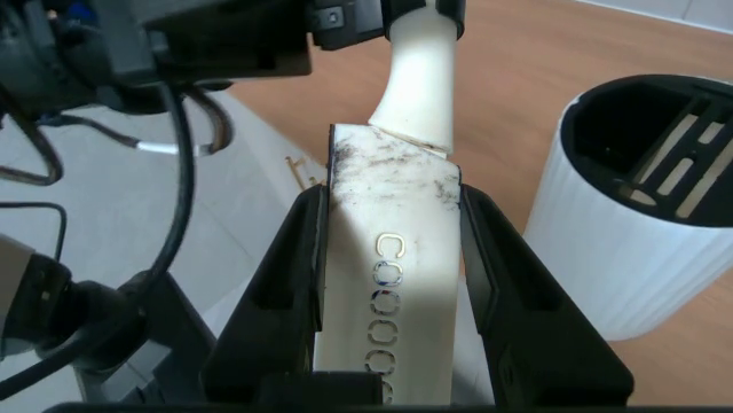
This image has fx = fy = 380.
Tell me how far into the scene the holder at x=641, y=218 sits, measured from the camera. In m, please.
The depth is 0.226 m.

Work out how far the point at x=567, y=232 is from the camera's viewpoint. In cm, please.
Around 27.6 cm.

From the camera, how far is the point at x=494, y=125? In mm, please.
Somewhere near 566 mm.

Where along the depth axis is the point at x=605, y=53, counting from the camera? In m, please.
0.616 m from the camera.

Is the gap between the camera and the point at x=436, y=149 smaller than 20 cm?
Yes

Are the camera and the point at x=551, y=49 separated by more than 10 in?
Yes

